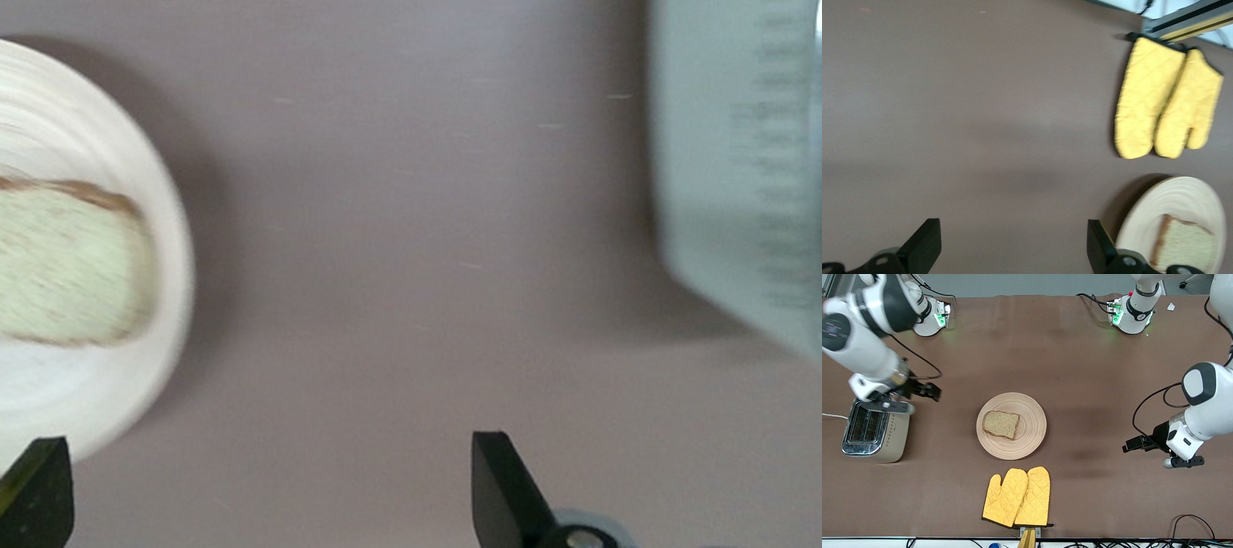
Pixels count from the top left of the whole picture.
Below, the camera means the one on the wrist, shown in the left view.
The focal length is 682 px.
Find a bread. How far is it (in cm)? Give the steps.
Location: (40, 255)
Opposite edges: (39, 342), (52, 182)
Size in the image = sqrt((52 - 39)**2 + (342 - 182)**2) = 161 px
True size ~ 11.4 cm
Distance = focal length * true size / size in the image = 682 * 11.4 / 161 = 48.3 cm
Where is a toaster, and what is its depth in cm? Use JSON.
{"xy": [769, 180], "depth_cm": 31.2}
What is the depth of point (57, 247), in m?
0.458
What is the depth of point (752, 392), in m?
0.482
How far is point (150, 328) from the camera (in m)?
0.462
